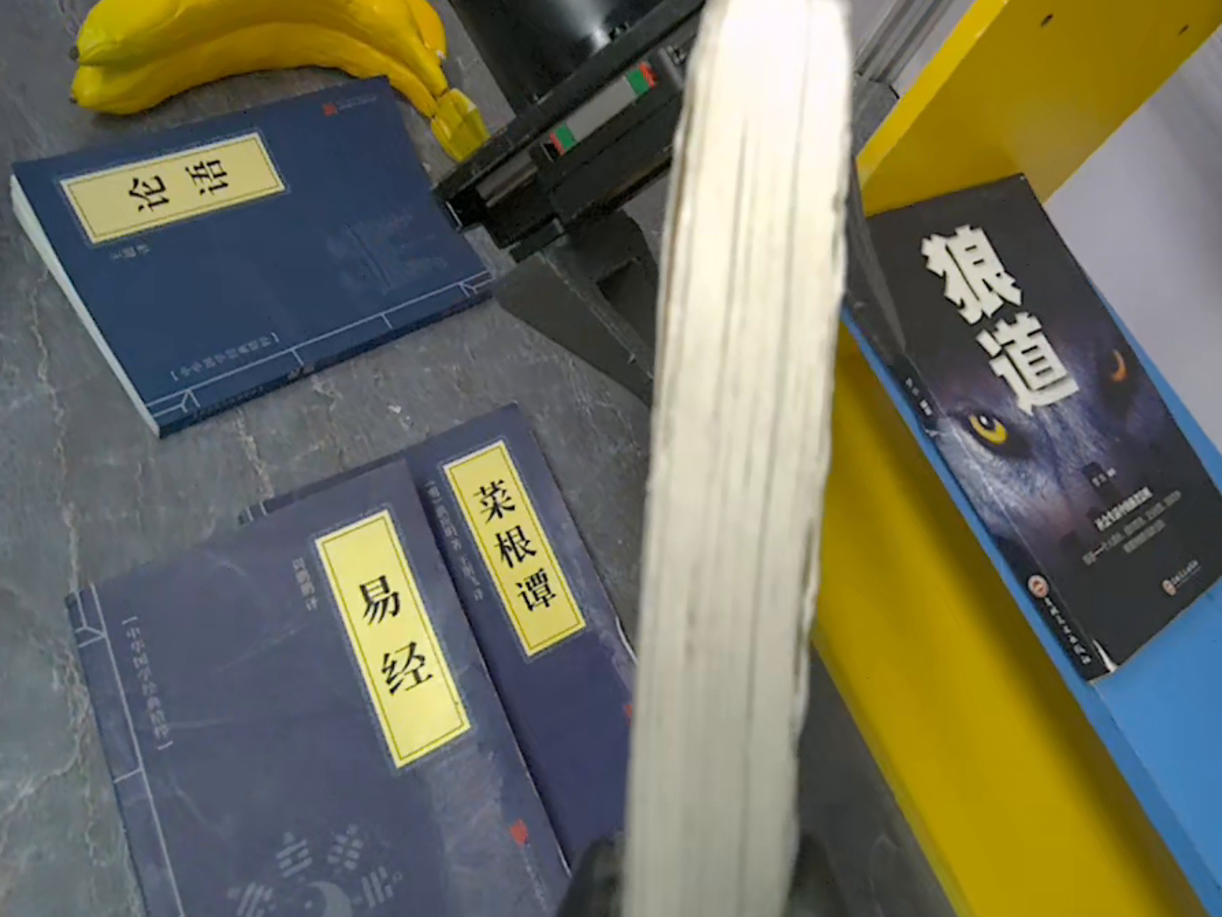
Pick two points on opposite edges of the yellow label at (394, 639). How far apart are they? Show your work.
Actual size ≈ 9.2 cm
Opposite edges: (353, 523), (434, 748)
Apparent size = √((434 - 353)² + (748 - 523)²) = 239 px
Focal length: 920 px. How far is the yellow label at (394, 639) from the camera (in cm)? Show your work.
Depth = focal length · actual size / apparent size = 920 · 9.2 / 239 = 35.4 cm
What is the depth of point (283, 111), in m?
0.48
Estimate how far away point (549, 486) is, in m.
0.44
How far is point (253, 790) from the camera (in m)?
0.33
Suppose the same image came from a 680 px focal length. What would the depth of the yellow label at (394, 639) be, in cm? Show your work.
Depth = focal length · actual size / apparent size = 680 · 9.2 / 239 = 26.2 cm
